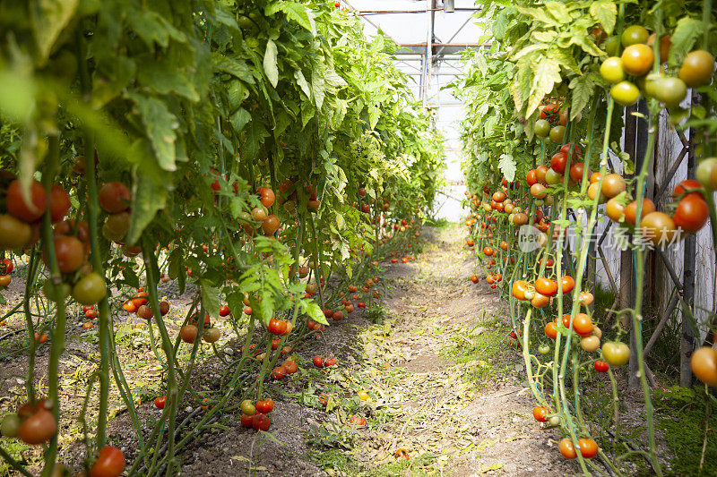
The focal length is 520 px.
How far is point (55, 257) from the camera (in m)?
0.840
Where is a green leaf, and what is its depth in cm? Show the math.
Pixel: (158, 128)
Edge pixels: (142, 94), (174, 170)
Span in pixels = √((174 - 142)² + (170 - 94)²) = 82 px
Physical span ≈ 12.3 cm
Depth = focal length · physical span / span in pixels = 520 · 12.3 / 82 = 78.0 cm
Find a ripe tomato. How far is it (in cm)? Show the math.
Pixel: (23, 207)
Edge pixels: (7, 193), (45, 208)
Span in pixels = √((45 - 7)² + (208 - 193)²) = 41 px
Physical span ≈ 6.2 cm
Depth = focal length · physical span / span in pixels = 520 · 6.2 / 41 = 78.6 cm
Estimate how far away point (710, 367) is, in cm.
93.4
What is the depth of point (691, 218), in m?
0.984
